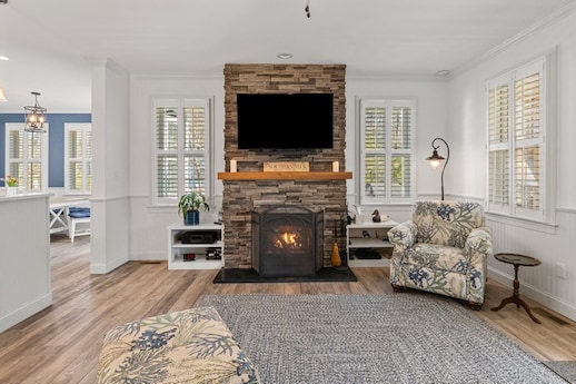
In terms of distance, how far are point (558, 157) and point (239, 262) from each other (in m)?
3.61

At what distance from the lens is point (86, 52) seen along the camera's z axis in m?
4.05

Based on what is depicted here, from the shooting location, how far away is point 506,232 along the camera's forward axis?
3.71 metres

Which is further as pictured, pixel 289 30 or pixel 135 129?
pixel 135 129

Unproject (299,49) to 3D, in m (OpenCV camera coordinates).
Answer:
(0.14, -1.65, 3.95)

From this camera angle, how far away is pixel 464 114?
4539 millimetres

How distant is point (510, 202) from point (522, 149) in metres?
0.56

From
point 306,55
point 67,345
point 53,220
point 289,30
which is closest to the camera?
point 67,345

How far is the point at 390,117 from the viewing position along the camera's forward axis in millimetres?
4982

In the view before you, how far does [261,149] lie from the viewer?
452cm

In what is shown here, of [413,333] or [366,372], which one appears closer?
[366,372]

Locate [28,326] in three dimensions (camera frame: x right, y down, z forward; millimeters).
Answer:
(-2116, 1095, 2876)

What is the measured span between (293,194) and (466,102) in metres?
2.59

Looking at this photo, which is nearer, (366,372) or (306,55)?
(366,372)

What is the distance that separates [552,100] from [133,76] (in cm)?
497

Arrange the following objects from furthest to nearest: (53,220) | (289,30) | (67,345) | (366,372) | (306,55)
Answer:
(53,220) → (306,55) → (289,30) → (67,345) → (366,372)

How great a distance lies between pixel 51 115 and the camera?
7417mm

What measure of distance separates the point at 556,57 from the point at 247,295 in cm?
365

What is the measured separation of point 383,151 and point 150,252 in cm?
365

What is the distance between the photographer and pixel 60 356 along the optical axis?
2408 mm

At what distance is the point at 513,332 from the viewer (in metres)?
2.67

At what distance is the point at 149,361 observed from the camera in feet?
4.56

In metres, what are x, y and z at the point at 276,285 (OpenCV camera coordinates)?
(-0.13, 1.04, 3.90)
